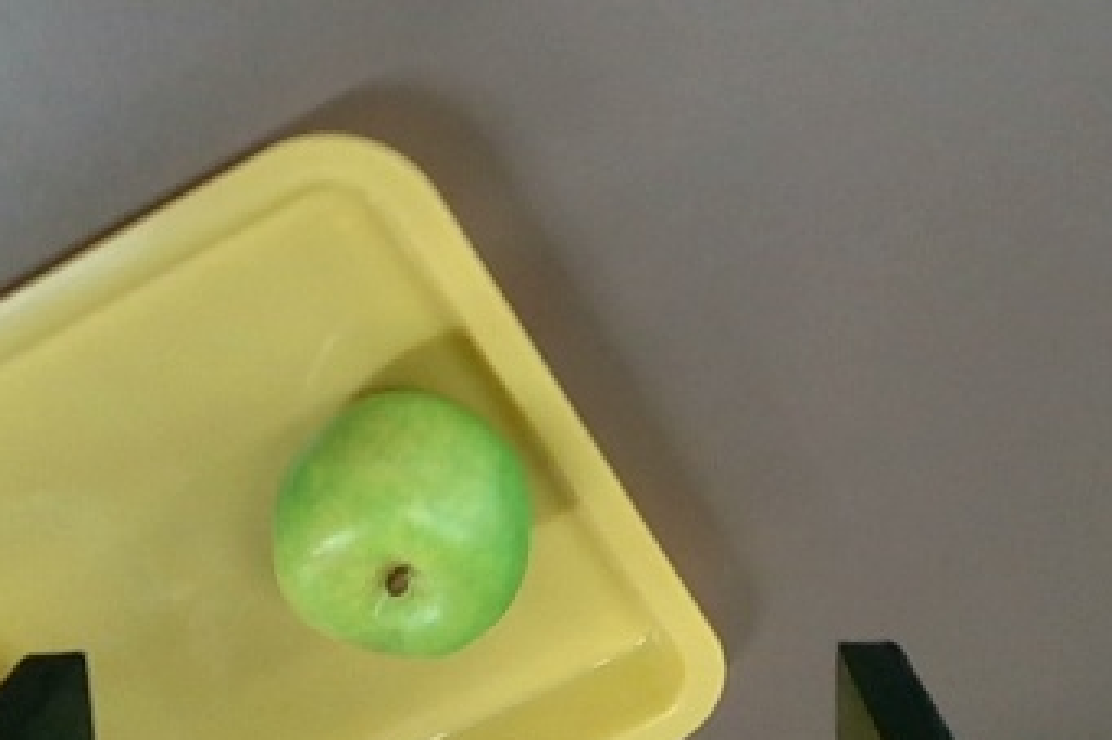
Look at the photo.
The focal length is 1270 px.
To move the tray at <86, 438> closer to the middle of the picture, which way would it have to go, right or left? -> Right.
Which half of the photo could be discarded by mistake without losing the part of the tray at <86, 438>, left or right? -> Right.
